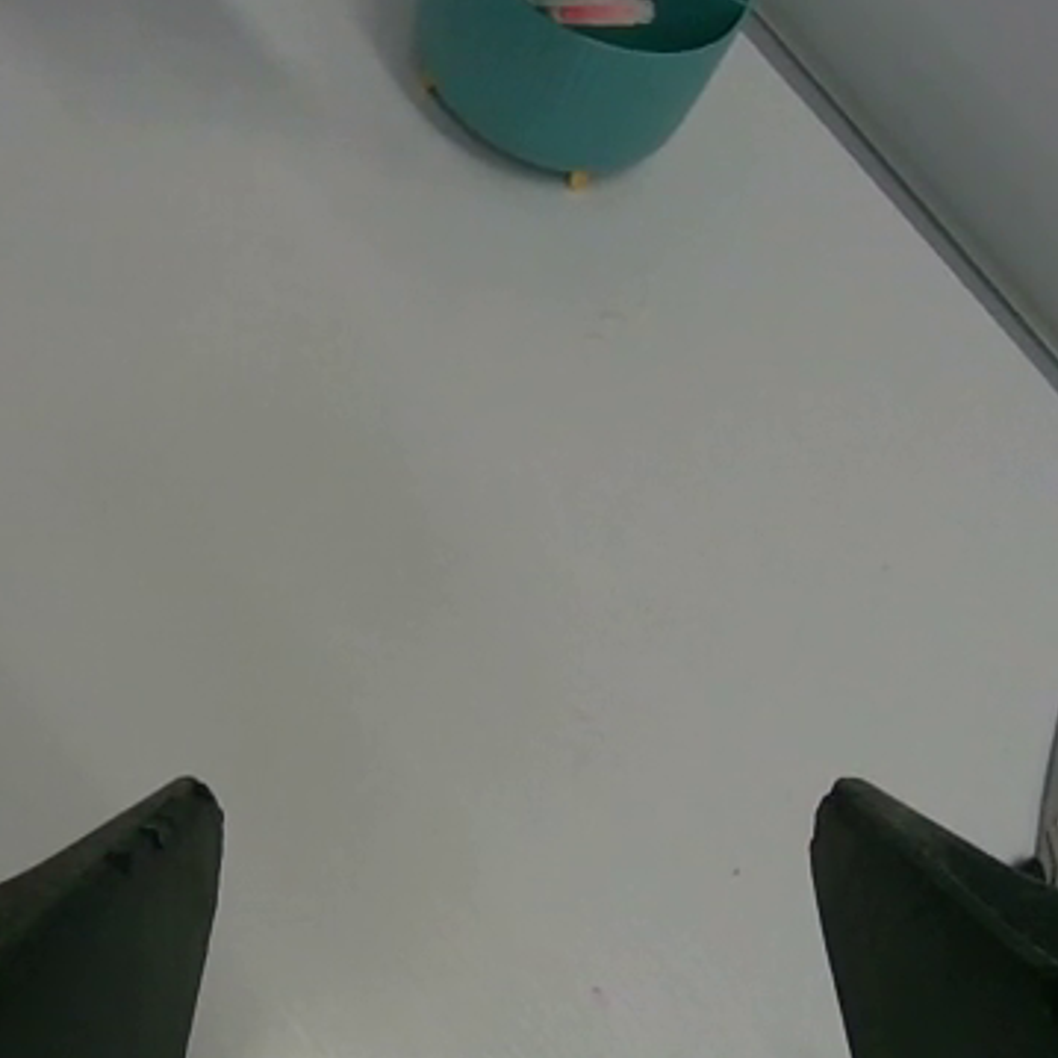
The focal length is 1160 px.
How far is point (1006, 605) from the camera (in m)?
0.575
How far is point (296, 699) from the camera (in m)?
0.438
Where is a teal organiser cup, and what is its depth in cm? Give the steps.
Position in the image: (570, 101)
Edge pixels: (417, 48), (726, 48)
Apparent size = 726 - 417 = 309 px
Real size: about 14.3 cm
Distance from the camera = focal length * real size / apparent size = 1160 * 14.3 / 309 = 53.7 cm
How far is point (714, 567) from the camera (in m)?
0.525
